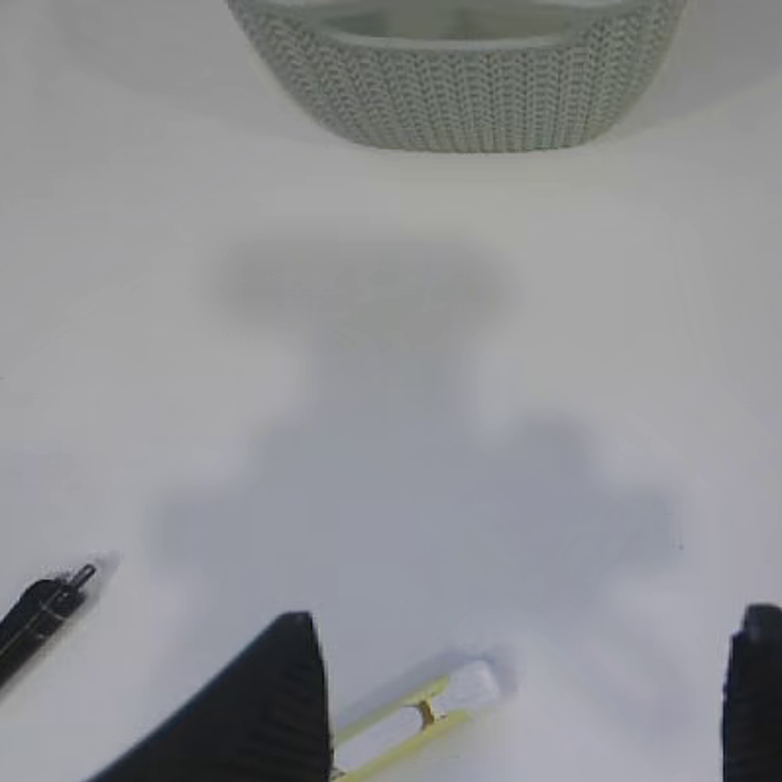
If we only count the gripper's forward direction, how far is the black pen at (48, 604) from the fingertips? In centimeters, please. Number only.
16
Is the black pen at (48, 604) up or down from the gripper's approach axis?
down
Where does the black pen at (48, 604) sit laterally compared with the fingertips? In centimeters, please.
left 14
